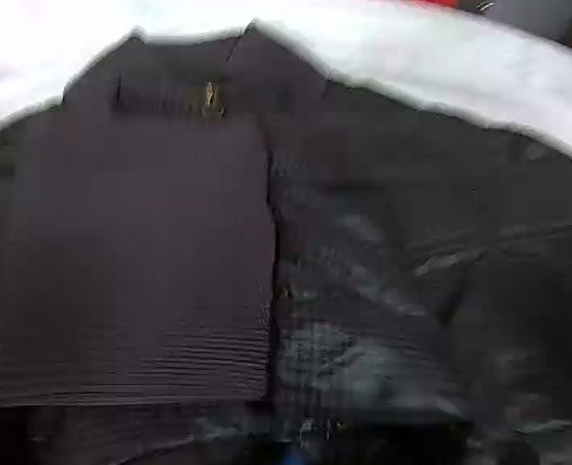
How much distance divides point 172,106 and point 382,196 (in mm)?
137

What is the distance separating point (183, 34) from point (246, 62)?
0.11 m

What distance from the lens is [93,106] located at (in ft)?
0.93

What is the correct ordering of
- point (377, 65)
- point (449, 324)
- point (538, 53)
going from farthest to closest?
point (538, 53)
point (377, 65)
point (449, 324)

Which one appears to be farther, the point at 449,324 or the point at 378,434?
the point at 449,324

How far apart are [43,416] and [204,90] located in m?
0.21

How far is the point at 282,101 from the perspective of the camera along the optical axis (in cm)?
31.3

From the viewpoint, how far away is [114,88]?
0.969 ft

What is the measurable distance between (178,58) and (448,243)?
23.6 centimetres

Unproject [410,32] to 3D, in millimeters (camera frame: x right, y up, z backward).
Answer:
(123, 224, -499)

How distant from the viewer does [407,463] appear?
16.1 centimetres

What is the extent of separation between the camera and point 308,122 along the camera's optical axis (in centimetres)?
30.0

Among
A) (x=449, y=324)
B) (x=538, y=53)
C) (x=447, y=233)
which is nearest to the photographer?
(x=449, y=324)

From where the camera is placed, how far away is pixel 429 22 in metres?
0.55

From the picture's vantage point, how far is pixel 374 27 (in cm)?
48.7

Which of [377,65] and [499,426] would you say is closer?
[499,426]

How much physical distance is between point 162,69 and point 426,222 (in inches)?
8.11

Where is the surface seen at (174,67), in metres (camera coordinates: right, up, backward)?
(-0.081, 0.116, -0.328)

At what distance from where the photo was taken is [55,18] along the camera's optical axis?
372mm

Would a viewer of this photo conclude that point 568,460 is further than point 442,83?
No

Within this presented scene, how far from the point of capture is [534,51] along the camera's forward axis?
1.896 feet

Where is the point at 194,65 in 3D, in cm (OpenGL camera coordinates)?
(-6.9, 12.0, -33.6)

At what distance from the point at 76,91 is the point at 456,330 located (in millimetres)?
280
